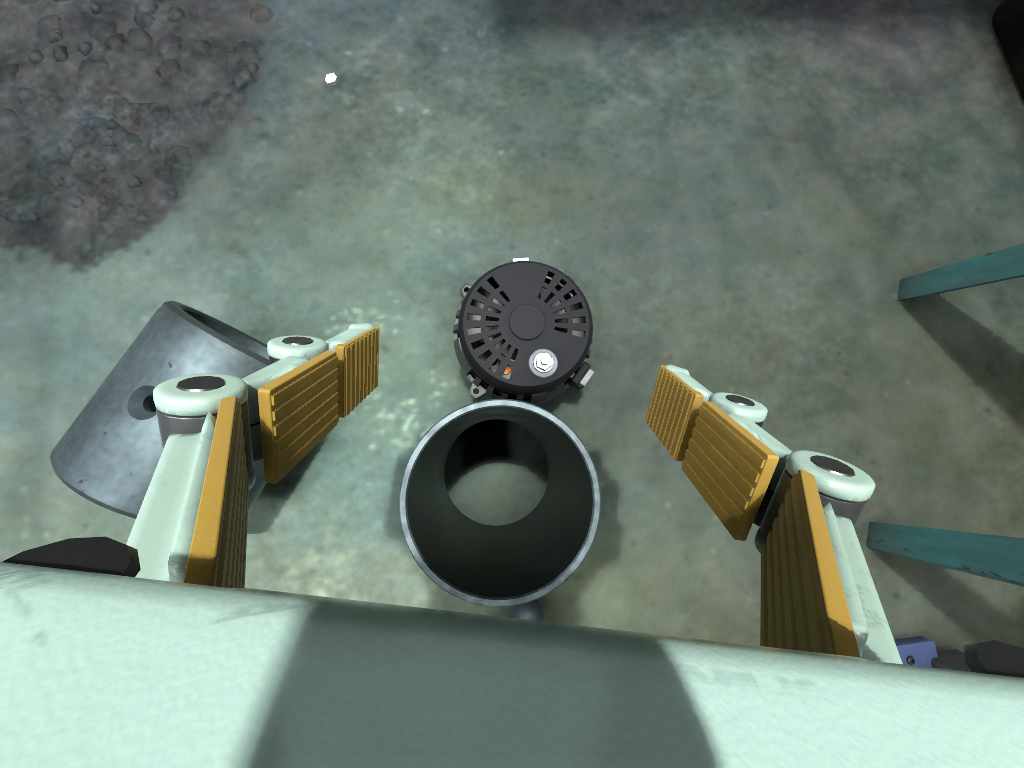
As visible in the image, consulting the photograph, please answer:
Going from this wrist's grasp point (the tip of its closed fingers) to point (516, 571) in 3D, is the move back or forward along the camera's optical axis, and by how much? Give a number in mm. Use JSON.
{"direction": "forward", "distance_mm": 58}

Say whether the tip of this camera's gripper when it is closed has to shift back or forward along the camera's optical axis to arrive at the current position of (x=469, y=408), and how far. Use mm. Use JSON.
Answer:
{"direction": "forward", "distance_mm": 30}

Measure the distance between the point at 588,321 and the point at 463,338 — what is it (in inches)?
4.09

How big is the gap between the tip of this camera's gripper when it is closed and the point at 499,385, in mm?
132

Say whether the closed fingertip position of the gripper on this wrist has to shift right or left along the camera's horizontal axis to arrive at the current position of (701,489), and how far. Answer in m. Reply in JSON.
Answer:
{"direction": "right", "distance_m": 0.070}

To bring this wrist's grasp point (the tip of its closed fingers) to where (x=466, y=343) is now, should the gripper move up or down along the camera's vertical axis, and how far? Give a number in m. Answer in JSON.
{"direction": "up", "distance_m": 0.032}

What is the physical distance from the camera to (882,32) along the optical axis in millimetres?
492

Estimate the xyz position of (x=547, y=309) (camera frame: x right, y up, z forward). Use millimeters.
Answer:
(29, 61, 335)

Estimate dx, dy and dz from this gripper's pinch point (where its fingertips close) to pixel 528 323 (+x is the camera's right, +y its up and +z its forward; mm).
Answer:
(11, 48, 129)

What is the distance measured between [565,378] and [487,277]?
10.5 cm

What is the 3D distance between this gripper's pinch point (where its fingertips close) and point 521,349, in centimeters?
13.2

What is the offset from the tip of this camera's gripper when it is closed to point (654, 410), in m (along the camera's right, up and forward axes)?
(0.070, -0.014, 0.007)

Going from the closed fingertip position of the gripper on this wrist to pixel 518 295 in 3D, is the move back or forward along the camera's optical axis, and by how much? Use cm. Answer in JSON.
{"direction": "forward", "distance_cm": 13.5}

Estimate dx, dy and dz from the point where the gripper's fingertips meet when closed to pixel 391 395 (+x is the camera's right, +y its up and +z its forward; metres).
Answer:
(-0.123, -0.012, 0.207)

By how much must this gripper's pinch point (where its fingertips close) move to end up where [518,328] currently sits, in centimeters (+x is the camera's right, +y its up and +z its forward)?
(0.3, 4.4, 12.8)

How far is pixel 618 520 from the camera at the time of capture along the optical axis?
0.40m

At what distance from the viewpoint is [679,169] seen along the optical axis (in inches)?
17.91

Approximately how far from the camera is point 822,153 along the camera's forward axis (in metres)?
0.47

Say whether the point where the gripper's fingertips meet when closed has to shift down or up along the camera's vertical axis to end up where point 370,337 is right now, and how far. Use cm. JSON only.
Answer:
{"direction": "up", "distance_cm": 2.1}

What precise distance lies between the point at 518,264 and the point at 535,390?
0.11m
